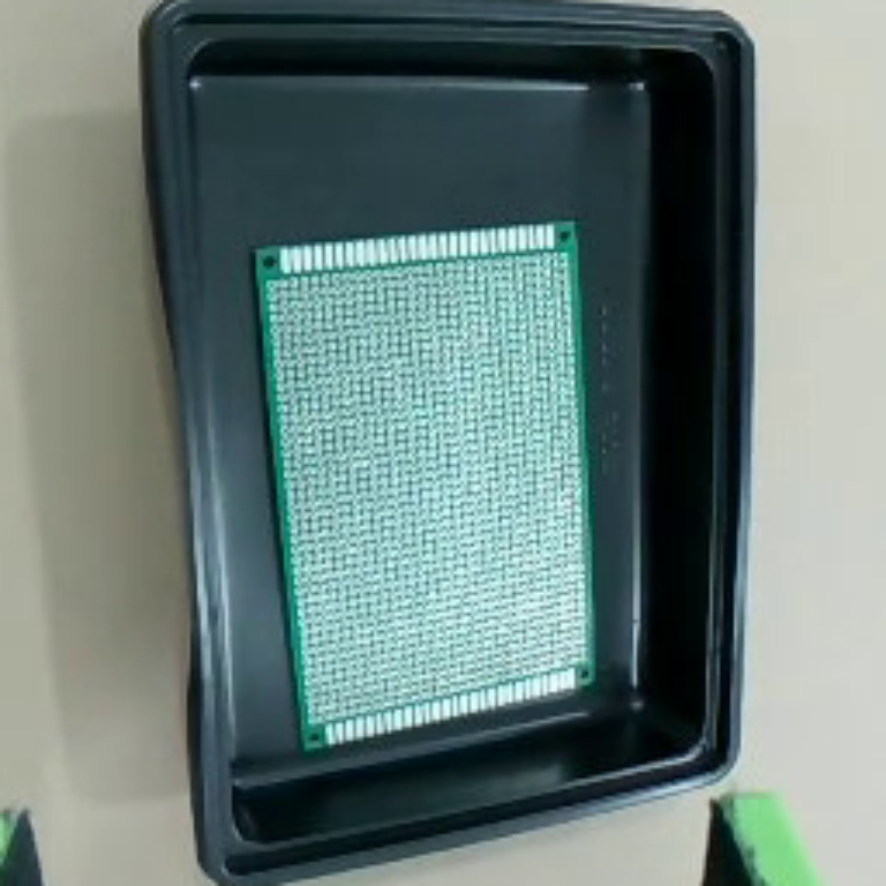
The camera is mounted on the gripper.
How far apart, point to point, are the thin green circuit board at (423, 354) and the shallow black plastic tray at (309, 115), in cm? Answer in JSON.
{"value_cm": 6.1}

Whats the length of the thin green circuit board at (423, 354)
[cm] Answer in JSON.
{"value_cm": 11.8}

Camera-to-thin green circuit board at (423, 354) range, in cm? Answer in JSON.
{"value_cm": 28.9}

